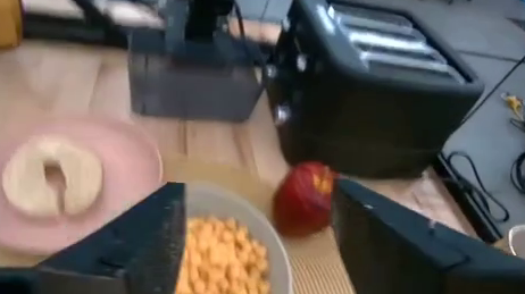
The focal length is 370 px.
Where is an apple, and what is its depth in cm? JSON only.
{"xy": [302, 196], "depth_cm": 37.6}
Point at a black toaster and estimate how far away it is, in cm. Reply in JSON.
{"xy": [375, 90], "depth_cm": 42.9}
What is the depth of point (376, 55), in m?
0.452
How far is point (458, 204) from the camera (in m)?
0.525
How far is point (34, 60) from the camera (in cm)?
54.6
